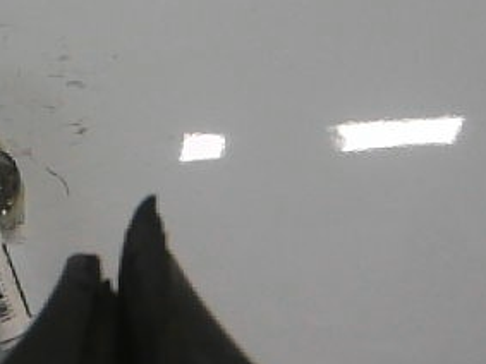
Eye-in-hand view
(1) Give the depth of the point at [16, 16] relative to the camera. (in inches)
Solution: Approx. 13 inches.
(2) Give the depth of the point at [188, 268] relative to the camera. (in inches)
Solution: Approx. 13 inches.
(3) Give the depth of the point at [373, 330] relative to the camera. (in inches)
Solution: Approx. 13 inches.
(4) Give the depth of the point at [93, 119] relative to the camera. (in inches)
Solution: Approx. 13 inches.
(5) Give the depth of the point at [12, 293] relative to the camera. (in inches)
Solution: Approx. 12 inches.
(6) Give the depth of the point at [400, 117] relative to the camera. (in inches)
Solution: Approx. 13 inches.
